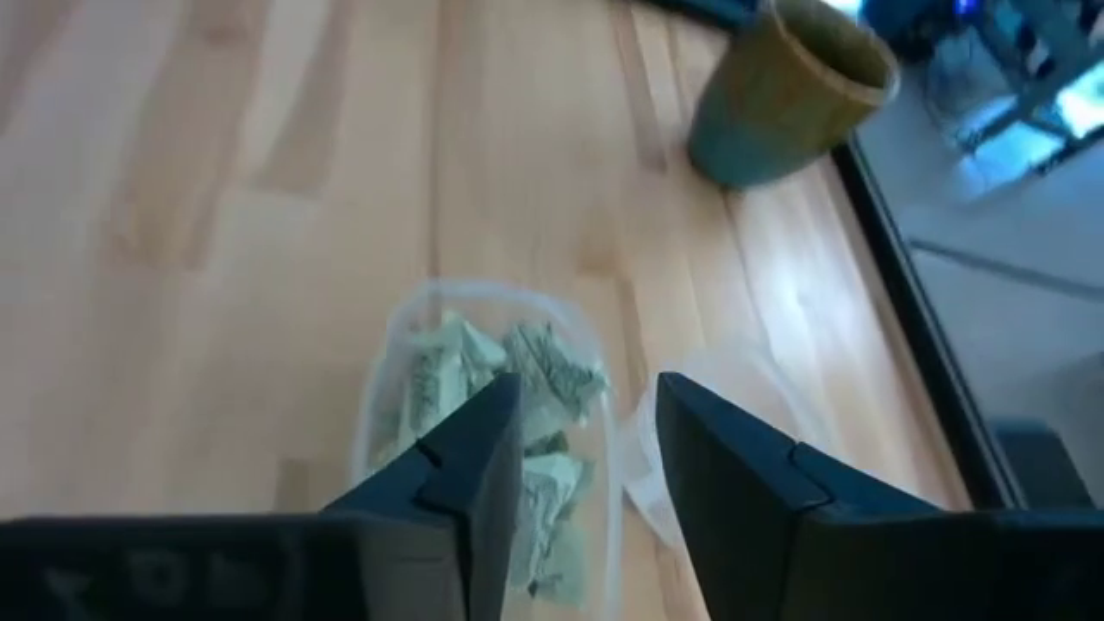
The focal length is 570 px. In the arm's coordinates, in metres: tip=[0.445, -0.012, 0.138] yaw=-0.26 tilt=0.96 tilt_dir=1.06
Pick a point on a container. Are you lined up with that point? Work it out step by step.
Container: at (495, 304)
Spot straight below the gripper: (454, 537)
Error right in the picture ~ 0.008 m
Error up in the picture ~ 0.105 m
Picture right, in the arm's axes = (cos(yaw), sin(yaw)) = (cos(-0.26), sin(-0.26)) = (0.966, -0.257)
Picture up, in the arm's axes = (-sin(yaw), cos(yaw)) = (0.257, 0.966)
Move = error right * picture right + error up * picture up = 0.008 * (0.966, -0.257) + 0.105 * (0.257, 0.966) = (0.035, 0.099) m
Goal = tip + move = (0.445, -0.012) + (0.035, 0.099) = (0.480, 0.087) m
Length of the move = sqrt(0.035**2 + 0.099**2) = 0.105 m
Lined up (within 0.02 m)? 0.105 >= 0.02, so no
